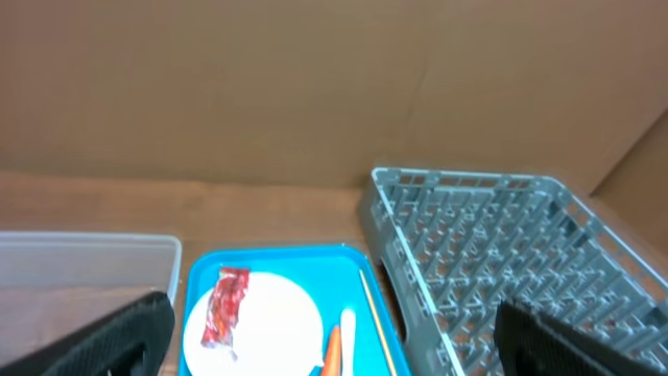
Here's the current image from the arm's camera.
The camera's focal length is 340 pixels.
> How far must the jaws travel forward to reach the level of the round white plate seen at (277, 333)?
27 cm.
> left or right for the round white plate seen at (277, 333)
Left.
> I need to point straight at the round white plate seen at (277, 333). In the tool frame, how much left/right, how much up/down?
8 cm to the left, then 32 cm down.
